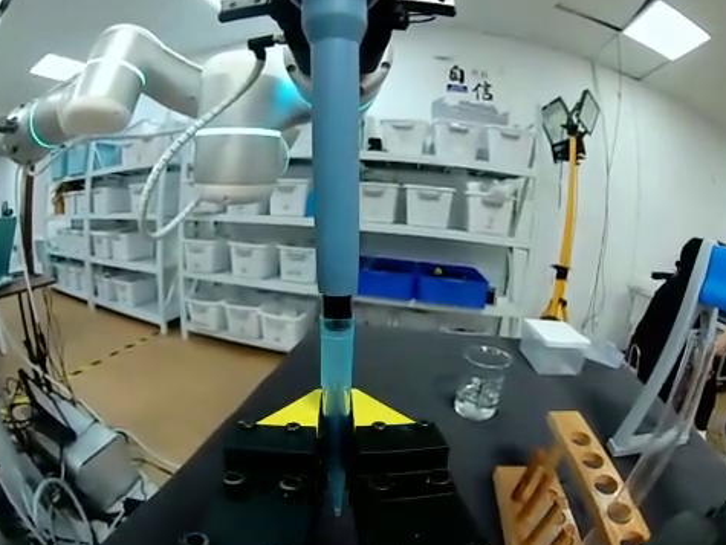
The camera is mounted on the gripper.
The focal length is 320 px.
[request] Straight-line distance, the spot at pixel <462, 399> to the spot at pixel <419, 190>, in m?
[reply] ~1.53 m.
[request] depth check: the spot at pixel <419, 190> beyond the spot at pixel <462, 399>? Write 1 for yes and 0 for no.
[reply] 1
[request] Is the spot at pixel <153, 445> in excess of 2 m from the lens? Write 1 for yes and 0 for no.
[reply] 0
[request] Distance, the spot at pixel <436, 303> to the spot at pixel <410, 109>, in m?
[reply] ~1.44 m.
